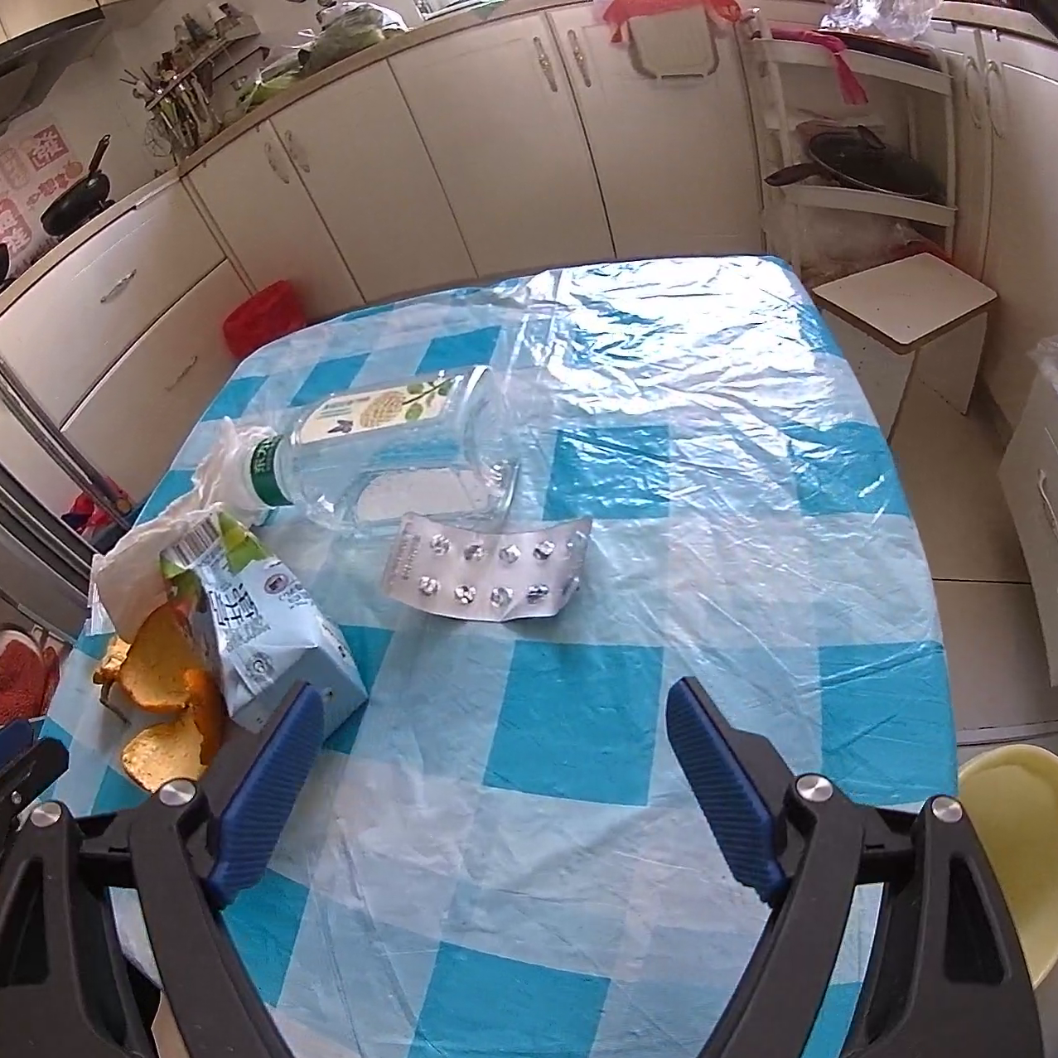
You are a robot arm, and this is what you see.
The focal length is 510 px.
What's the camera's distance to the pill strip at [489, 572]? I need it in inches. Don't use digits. eight inches
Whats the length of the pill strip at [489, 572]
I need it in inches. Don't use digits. three inches
